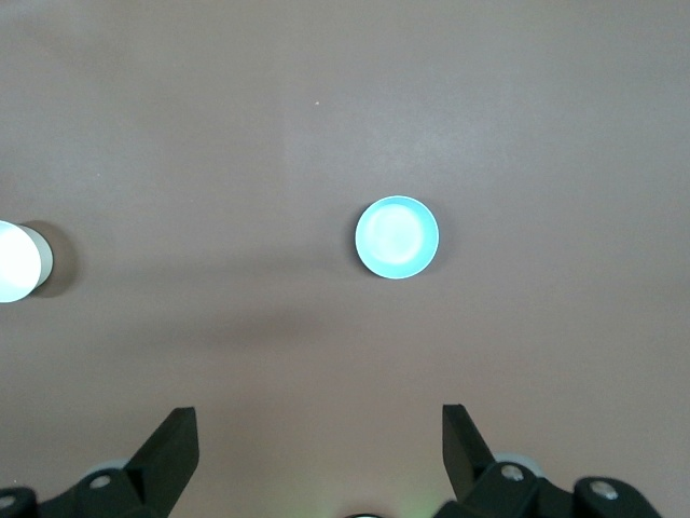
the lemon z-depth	Not in this picture
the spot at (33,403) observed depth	27.2 inches
